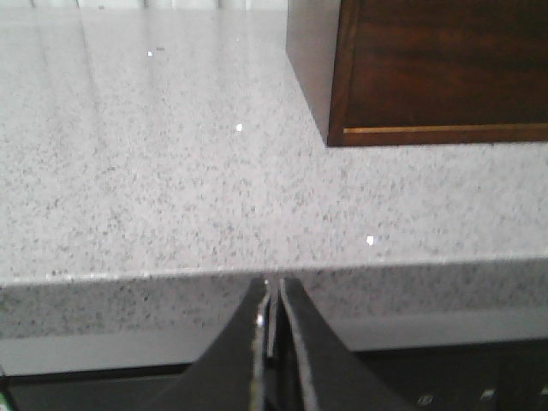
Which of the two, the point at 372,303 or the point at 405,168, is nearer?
the point at 372,303

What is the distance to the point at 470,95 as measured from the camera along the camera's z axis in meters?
0.29

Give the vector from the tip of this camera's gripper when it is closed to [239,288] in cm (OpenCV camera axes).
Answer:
(-1.7, 1.6, 9.0)

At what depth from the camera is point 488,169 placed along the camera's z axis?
0.28 metres

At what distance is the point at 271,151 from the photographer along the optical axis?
11.76 inches

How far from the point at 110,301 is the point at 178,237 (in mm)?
43

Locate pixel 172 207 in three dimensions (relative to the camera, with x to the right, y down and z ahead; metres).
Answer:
(-0.058, 0.011, 0.241)

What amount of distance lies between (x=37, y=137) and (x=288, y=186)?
0.624ft

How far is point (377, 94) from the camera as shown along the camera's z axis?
0.936ft

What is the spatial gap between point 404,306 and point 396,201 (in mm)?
61

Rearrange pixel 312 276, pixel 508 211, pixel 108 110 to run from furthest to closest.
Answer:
1. pixel 108 110
2. pixel 508 211
3. pixel 312 276

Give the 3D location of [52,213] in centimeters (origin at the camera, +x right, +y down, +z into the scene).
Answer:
(-12.2, 1.4, 23.4)

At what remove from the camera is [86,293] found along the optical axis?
0.20 meters

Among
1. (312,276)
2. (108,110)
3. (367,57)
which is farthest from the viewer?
(108,110)

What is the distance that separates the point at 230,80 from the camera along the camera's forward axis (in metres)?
0.42

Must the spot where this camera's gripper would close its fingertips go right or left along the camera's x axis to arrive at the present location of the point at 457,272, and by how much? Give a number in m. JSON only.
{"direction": "right", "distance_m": 0.093}

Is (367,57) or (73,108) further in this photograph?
(73,108)

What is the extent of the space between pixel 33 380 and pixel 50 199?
99 millimetres

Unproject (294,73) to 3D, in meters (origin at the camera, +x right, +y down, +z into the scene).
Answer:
(0.021, -0.122, 0.447)

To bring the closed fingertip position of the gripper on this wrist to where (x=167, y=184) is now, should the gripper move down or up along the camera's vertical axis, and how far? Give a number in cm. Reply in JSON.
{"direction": "up", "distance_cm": 3.5}

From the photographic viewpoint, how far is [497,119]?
307mm

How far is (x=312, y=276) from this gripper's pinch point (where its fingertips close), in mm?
93

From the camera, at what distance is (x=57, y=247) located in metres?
0.21

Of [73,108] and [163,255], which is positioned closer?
[163,255]

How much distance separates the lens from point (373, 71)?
0.905 ft

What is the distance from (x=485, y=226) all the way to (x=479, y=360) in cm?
9.8

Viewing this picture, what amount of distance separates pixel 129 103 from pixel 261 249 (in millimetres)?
222
